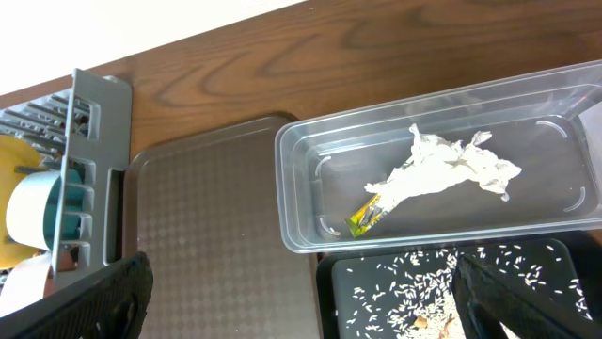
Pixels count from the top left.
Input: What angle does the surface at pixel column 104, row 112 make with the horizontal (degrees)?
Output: 86
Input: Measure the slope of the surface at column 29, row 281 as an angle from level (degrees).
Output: 14
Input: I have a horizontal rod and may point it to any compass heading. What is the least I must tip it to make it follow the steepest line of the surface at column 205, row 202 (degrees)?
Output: 1
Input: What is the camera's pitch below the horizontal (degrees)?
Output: 69
